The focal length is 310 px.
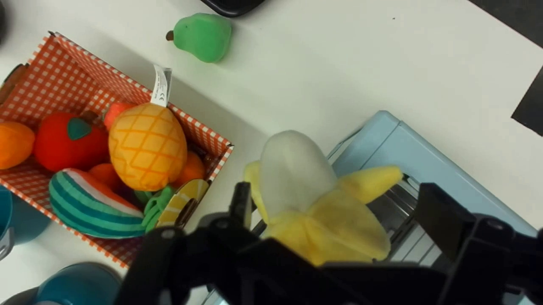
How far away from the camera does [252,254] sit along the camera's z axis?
9.1 centimetres

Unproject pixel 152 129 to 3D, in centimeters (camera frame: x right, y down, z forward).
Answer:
(-12.6, -2.4, 32.4)

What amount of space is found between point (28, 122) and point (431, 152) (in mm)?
461

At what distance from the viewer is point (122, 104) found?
404mm

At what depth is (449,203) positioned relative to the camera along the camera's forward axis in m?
0.132

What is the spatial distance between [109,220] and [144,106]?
12.5 cm

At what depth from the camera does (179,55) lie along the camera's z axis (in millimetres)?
457

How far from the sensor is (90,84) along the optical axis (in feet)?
1.450

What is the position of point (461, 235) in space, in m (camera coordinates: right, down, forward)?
(0.075, 0.033, 0.124)

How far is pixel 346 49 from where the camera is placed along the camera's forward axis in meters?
0.449

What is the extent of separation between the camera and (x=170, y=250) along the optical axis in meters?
0.099

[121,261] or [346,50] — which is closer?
[121,261]

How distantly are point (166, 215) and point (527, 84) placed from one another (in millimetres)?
506

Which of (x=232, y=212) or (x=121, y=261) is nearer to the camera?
(x=232, y=212)

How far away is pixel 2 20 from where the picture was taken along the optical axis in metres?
0.469

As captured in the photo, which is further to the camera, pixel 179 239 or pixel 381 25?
pixel 381 25

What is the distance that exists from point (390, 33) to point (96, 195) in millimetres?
435

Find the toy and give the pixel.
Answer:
[292,173]
